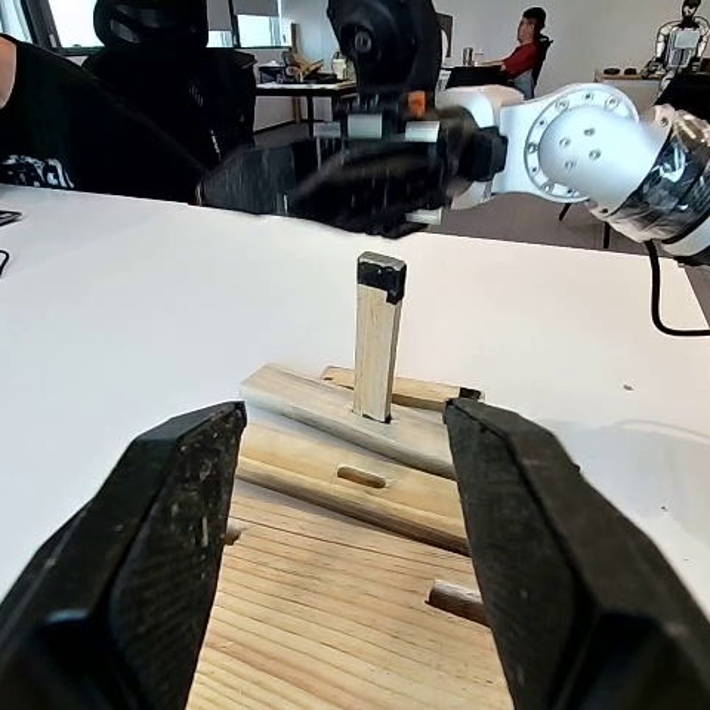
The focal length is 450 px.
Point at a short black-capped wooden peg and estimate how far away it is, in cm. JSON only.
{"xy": [377, 340], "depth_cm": 27.8}
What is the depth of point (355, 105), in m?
0.220
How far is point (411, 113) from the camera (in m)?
0.221
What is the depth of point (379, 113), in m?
0.219
